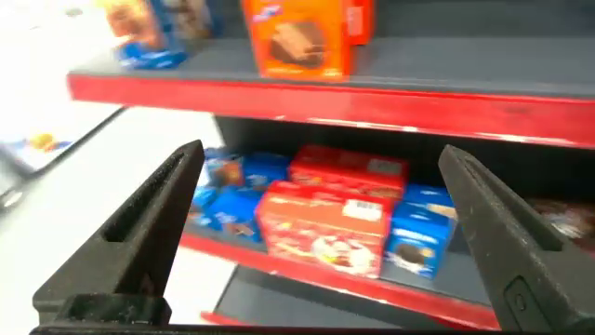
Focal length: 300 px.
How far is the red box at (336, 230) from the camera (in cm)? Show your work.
Physical size ~ 29.0 cm
Opposite edges: (256, 215), (383, 239)
Size in the image = sqrt((383 - 256)**2 + (239 - 215)**2) = 129 px
Distance from the camera = focal length * physical size / size in the image = 300 * 29.0 / 129 = 67.4 cm
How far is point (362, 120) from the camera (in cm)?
33.9
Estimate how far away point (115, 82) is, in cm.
43.4
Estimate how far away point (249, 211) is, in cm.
78.7
